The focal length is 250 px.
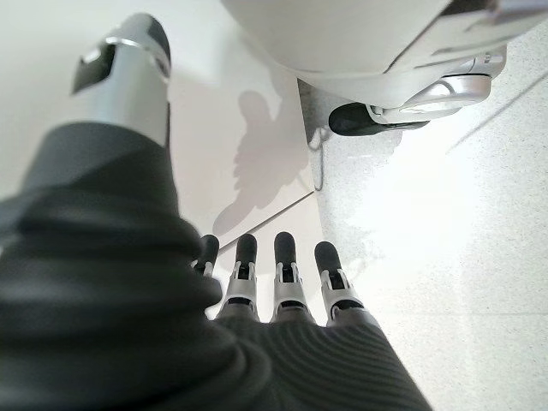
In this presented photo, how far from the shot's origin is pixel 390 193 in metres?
0.56

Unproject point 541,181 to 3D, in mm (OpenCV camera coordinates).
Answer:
(530, -47, 447)

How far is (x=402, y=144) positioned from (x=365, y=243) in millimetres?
233

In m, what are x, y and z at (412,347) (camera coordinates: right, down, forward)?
(0.361, 0.315, 0.566)

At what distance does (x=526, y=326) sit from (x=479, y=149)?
1.168 ft

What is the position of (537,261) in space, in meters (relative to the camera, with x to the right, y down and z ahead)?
(0.536, 0.102, 0.458)

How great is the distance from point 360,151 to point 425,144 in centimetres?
12.7

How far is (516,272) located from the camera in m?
0.47

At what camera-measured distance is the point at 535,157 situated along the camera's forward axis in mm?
448

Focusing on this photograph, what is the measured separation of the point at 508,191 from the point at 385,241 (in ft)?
0.77

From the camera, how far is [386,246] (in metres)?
0.57

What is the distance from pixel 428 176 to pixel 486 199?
109 mm

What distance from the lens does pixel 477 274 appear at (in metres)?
0.51

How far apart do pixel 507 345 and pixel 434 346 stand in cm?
12.9

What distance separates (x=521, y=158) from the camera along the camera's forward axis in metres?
0.46

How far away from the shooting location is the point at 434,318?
54.3cm

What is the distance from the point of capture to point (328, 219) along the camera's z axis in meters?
0.62

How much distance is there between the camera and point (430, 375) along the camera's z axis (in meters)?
0.55
